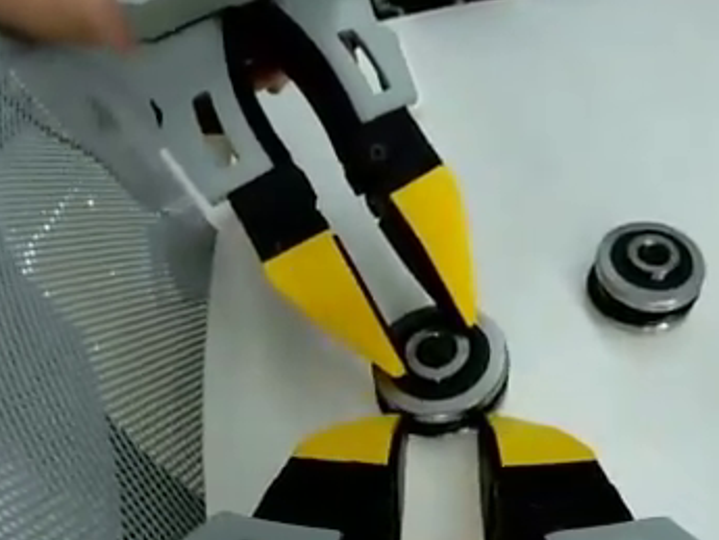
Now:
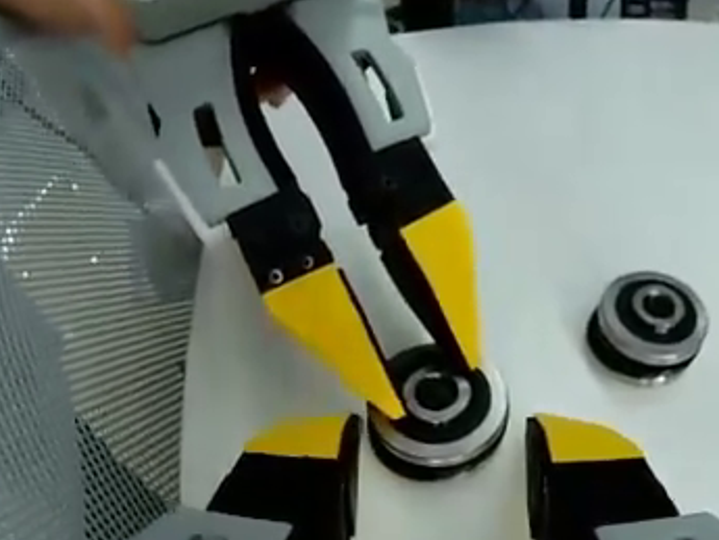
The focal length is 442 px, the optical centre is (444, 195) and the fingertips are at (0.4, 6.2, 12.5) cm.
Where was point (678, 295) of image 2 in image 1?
[673, 242]
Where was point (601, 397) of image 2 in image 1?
[601, 347]
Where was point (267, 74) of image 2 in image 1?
[263, 63]
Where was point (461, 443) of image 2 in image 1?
[462, 398]
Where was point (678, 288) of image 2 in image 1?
[673, 236]
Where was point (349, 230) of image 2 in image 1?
[346, 200]
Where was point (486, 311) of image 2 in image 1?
[479, 269]
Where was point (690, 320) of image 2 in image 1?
[687, 265]
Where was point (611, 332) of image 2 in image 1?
[608, 282]
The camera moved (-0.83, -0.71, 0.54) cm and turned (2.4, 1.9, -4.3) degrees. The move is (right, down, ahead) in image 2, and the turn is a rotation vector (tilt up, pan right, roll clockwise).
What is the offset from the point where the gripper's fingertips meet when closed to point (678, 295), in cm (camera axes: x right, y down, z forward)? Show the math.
Same point in image 1: (673, 242)
Lens distortion: too large to triangulate
Depth ≈ 14.2 cm
Right of the camera ≈ 8.5 cm
Down from the camera ≈ 3.6 cm
From the fingertips = (right, down, depth) - fingertips = (8.5, 3.6, 14.2) - (0.4, 6.2, 12.5) = (8.1, -2.6, 1.7) cm
Would closing now pinch that exact spot? no
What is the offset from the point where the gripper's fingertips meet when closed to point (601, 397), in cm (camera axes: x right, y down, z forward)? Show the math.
Same point in image 1: (601, 347)
Lens distortion: too large to triangulate
Depth ≈ 13.2 cm
Right of the camera ≈ 5.3 cm
Down from the camera ≈ 6.8 cm
From the fingertips = (right, down, depth) - fingertips = (5.3, 6.8, 13.2) - (0.4, 6.2, 12.5) = (4.9, 0.6, 0.7) cm
Would closing now pinch that exact spot? maybe
